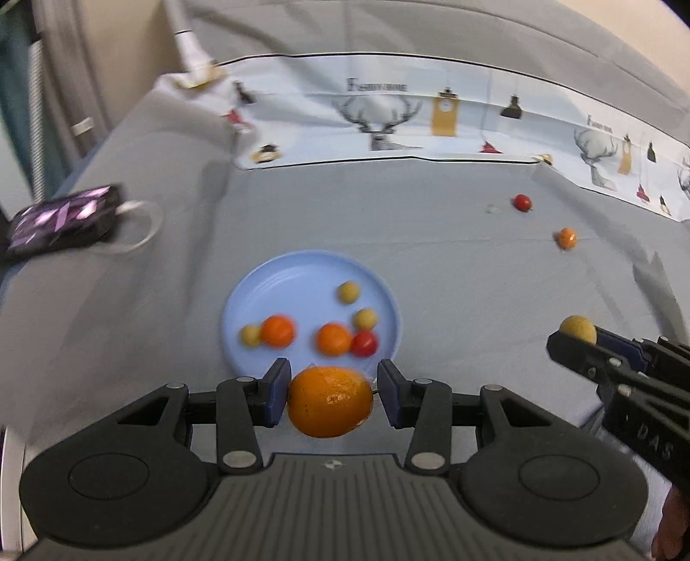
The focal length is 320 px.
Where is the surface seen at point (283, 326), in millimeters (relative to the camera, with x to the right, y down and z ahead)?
(-57, 40, 338)

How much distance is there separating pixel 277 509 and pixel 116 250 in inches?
11.55

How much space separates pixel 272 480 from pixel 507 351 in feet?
1.28

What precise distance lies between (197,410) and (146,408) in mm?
17

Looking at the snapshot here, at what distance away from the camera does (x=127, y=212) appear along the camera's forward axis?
0.890 feet

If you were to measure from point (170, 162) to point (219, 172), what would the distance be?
3.79 inches

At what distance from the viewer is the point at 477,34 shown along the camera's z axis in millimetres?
461

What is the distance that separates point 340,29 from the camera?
47.4cm

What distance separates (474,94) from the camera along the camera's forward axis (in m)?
0.56

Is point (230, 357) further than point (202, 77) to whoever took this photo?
No

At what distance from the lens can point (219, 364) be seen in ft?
1.07

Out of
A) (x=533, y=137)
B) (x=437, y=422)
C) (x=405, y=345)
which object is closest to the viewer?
(x=437, y=422)

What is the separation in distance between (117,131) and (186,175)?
12.2 centimetres

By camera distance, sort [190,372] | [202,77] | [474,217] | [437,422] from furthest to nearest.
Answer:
[474,217], [202,77], [190,372], [437,422]

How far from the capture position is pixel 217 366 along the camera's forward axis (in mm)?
324

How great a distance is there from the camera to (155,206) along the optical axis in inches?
12.34

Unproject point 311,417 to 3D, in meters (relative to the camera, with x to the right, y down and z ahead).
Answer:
(-0.010, 0.050, 0.117)

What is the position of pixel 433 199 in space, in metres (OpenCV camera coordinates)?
(0.167, -0.154, 0.523)

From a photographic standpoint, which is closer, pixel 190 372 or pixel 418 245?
pixel 190 372

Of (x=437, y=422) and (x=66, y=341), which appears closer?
(x=437, y=422)

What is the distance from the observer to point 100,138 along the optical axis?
620 millimetres

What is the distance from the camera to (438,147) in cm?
61.2

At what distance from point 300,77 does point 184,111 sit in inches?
11.01
